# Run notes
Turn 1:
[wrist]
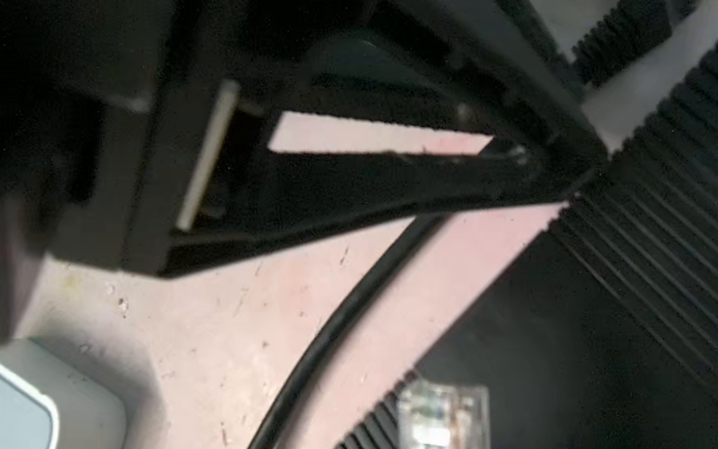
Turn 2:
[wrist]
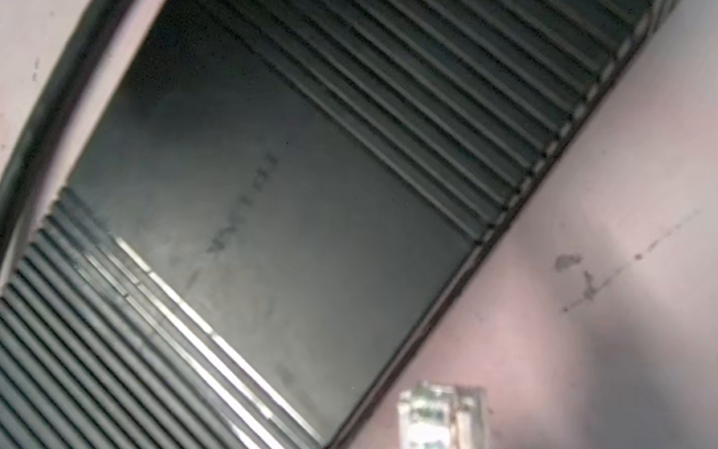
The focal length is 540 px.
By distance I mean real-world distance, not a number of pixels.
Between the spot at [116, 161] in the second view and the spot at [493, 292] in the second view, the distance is 7 cm.
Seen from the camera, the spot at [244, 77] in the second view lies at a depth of 10 cm.
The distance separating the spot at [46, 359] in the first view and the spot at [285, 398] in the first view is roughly 10 cm.
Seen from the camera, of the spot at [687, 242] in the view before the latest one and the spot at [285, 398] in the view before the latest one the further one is the spot at [285, 398] in the view before the latest one.
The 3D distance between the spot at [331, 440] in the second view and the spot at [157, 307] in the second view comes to 4 cm.
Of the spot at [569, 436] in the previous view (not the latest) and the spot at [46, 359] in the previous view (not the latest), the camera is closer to the spot at [569, 436] in the previous view (not the latest).
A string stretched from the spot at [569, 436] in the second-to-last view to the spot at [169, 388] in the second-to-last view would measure 13 cm.
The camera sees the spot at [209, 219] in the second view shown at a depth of 10 cm.
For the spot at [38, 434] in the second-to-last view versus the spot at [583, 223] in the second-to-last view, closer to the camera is the spot at [583, 223] in the second-to-last view.
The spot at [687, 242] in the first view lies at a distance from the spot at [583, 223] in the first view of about 2 cm.
